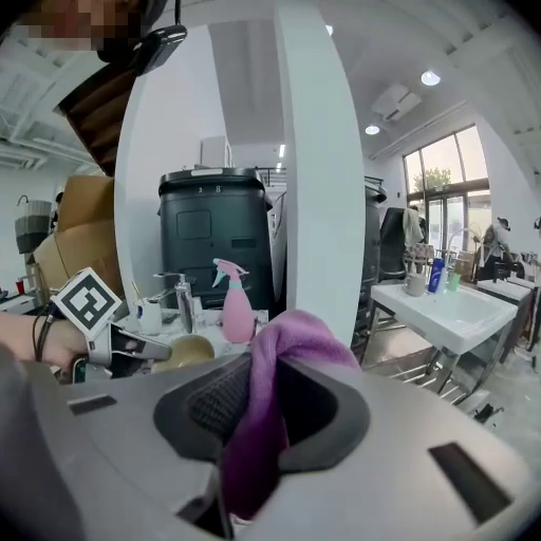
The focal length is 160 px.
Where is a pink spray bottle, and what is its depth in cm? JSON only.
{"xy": [238, 316], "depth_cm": 37.8}
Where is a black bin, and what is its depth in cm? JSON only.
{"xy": [212, 211], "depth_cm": 65.7}
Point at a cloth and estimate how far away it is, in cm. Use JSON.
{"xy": [297, 335], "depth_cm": 10.5}
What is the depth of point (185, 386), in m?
0.06
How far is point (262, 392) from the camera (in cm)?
9.4
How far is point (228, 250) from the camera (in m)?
0.71
